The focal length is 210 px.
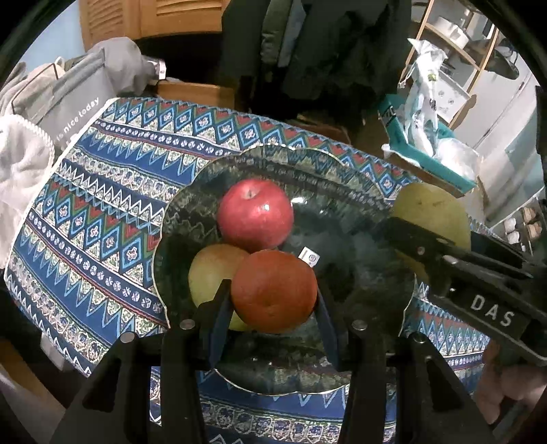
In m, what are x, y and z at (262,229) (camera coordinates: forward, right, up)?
(0.178, -0.008, 0.001)

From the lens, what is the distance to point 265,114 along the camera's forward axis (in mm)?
683

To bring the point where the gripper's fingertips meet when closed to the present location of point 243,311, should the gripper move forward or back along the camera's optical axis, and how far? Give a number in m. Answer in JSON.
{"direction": "back", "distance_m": 0.032}

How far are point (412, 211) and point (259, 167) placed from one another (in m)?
0.17

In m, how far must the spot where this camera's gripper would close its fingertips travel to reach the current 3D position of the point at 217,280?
0.04

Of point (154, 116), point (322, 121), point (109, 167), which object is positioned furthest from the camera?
point (322, 121)

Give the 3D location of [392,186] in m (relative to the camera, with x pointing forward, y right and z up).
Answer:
(0.266, 0.177, 0.064)

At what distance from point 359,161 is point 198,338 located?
29.5cm

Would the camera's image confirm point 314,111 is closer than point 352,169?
No

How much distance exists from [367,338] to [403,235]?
0.07 meters

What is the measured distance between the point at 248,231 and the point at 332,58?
458 millimetres

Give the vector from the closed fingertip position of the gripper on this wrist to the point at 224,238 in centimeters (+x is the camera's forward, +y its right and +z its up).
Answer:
(5.5, -4.2, 2.7)

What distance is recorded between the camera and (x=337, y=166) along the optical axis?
22.1cm

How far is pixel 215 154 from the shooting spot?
0.26 m

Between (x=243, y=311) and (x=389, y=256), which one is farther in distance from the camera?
(x=389, y=256)

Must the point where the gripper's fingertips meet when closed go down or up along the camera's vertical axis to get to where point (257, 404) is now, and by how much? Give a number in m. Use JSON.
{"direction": "down", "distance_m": 0.123}

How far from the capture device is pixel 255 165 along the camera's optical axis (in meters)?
0.23

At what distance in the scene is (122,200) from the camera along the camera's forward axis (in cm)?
21.5

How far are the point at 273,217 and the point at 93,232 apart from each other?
222mm

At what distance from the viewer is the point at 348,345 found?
6.7 cm

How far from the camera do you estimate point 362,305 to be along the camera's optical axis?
18.9 cm

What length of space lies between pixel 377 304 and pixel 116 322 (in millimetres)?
264

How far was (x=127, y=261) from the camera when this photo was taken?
188 mm

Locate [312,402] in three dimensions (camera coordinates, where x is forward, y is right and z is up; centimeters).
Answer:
(14.7, 3.8, -16.4)

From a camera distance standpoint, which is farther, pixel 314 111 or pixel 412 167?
pixel 314 111

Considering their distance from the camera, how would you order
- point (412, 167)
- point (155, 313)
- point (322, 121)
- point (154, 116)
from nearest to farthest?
1. point (155, 313)
2. point (154, 116)
3. point (412, 167)
4. point (322, 121)

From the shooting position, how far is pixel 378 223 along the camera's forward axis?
208mm
